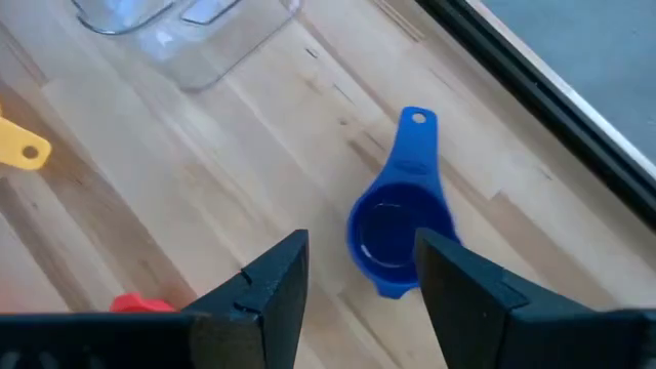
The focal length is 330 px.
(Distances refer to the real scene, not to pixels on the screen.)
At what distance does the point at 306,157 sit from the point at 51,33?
0.905 ft

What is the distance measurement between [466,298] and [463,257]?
1.2cm

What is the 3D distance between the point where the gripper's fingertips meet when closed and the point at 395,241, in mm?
173

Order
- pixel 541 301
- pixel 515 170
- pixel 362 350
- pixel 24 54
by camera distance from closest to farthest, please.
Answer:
pixel 541 301 < pixel 362 350 < pixel 515 170 < pixel 24 54

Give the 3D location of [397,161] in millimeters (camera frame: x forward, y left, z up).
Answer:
(243, -45, 18)

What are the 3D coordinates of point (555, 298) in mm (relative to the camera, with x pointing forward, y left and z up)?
(63, -42, -22)

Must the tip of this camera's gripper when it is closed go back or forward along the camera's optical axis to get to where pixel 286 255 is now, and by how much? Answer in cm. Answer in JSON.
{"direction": "back", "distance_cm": 2.7}

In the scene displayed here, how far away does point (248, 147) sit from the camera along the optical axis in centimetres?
29.3

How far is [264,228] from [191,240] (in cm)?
6.4

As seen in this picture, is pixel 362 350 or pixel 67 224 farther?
pixel 67 224

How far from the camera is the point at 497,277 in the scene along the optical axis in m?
0.072

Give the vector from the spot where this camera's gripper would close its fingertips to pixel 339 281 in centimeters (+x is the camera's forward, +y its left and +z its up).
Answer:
(16.5, 0.7, -6.0)

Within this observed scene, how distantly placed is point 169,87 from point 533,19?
55.09 inches

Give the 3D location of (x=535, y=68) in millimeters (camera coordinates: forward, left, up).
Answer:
(282, -171, 101)

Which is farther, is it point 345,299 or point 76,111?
point 76,111

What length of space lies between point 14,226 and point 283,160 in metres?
0.241

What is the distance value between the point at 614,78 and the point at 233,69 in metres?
1.448

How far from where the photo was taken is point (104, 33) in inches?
12.34

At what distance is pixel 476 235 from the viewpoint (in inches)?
10.92

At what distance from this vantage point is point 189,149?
29.4 cm

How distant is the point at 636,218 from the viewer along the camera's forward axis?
0.276 meters

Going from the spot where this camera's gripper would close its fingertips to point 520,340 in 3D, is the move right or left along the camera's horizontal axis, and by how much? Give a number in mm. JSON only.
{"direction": "right", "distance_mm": 21}

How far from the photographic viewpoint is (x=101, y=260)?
280mm

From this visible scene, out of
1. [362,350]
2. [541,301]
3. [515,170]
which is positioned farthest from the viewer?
[515,170]

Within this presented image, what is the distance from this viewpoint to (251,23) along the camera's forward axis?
12.30 inches

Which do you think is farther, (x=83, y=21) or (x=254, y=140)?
(x=83, y=21)

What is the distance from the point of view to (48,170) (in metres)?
0.293
